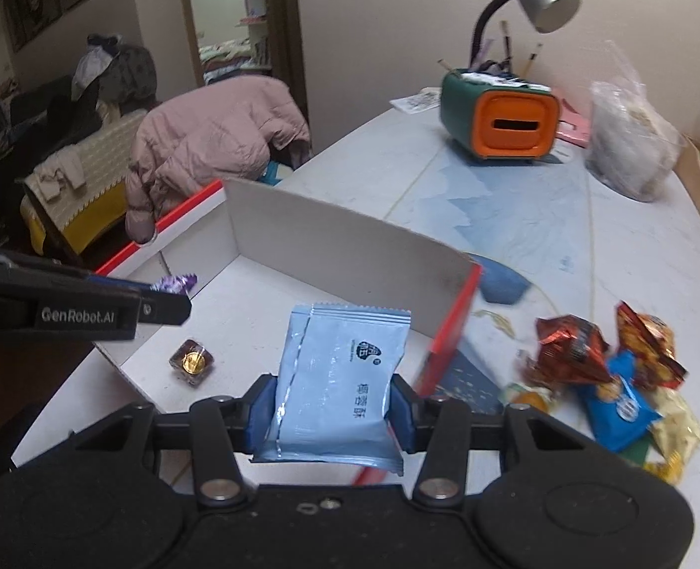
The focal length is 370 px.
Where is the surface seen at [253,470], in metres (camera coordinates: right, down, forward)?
(-0.074, 0.144, 0.255)

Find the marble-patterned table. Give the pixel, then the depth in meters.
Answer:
(638,256), 0.435 meters

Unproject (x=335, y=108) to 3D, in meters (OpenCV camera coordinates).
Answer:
(-0.045, -0.631, 1.229)

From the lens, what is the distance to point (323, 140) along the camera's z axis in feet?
4.438

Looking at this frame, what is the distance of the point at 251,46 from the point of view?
275.2 cm

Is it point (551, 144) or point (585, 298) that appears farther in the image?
point (551, 144)

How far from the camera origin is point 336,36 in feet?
3.385

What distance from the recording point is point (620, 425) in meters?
0.236

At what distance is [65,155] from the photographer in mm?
1196

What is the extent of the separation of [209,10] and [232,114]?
308.9cm

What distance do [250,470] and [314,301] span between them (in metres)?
0.184

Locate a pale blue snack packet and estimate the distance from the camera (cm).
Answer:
[339, 380], 13.8 cm

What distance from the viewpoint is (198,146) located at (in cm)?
89.5

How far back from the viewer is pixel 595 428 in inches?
10.31

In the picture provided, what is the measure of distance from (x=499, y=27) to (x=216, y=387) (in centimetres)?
107.9

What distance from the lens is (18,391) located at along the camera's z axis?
3.099 ft

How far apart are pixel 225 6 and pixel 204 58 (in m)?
0.577

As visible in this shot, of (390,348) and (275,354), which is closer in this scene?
(390,348)

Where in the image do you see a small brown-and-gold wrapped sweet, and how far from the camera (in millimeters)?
(192, 360), 303 millimeters

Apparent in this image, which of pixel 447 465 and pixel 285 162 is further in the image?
pixel 285 162
